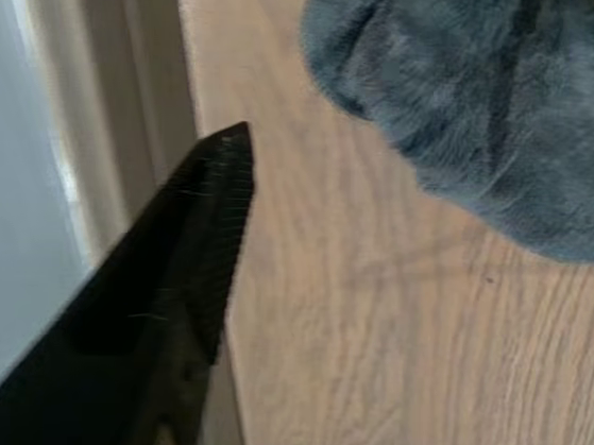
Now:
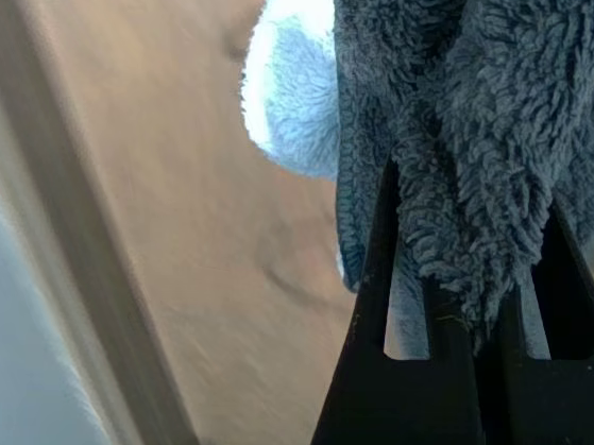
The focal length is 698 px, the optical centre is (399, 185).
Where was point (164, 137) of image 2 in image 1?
[303, 342]
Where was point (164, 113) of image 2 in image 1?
[310, 324]
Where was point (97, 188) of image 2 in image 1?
[222, 351]
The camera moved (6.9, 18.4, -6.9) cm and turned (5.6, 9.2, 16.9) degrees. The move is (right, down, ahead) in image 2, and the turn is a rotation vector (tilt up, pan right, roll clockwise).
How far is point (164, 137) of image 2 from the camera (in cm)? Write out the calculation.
Same point in image 1: (303, 342)
Lens distortion: small
With the camera's turn undone = (303, 342) rotated by (-5.6, -9.2, -16.9) degrees = (246, 460)
Parallax in y = 460 - 137 = 323 px
Pixels from centre = 460 - 185 = 275 px
Depth = (focal length * move down - pixels from centre * move ahead) / parallax = (698 * 18.4 - 275 * (-6.9)) / 323 = (12843.2 - (-1897.5)) / 323 = 14740.7 / 323 = 45.6 cm
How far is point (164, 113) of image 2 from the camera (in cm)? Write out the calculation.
Same point in image 1: (310, 324)
Lens distortion: small
With the camera's turn undone = (310, 324) rotated by (-5.6, -9.2, -16.9) degrees = (248, 439)
Parallax in y = 439 - 113 = 326 px
Pixels from centre = 439 - 185 = 254 px
Depth = (focal length * move down - pixels from centre * move ahead) / parallax = (698 * 18.4 - 254 * (-6.9)) / 326 = (12843.2 - (-1752.6)) / 326 = 14595.8 / 326 = 44.8 cm
